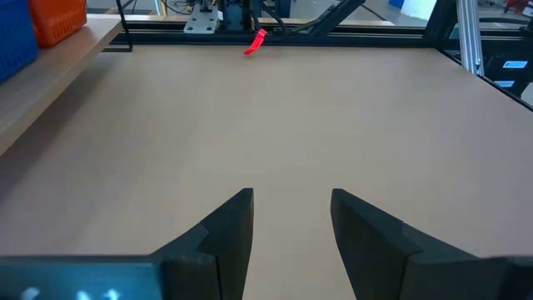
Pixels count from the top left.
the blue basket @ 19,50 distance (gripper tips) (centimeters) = 31.1
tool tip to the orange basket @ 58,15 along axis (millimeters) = 243
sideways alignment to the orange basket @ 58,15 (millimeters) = left: 252
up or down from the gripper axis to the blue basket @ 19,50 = up
